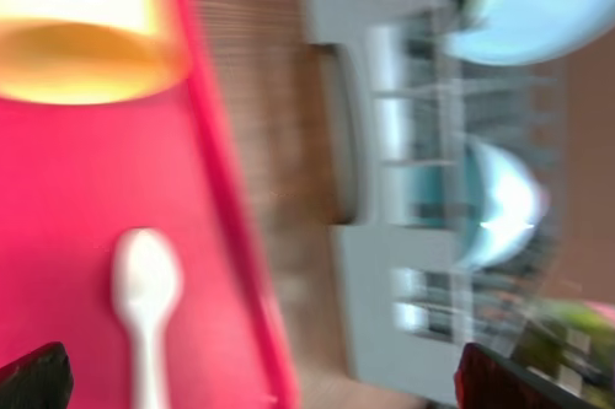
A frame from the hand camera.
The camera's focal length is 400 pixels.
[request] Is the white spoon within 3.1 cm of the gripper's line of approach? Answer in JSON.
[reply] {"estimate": false}
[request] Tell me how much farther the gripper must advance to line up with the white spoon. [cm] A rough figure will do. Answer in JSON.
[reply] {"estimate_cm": 10}
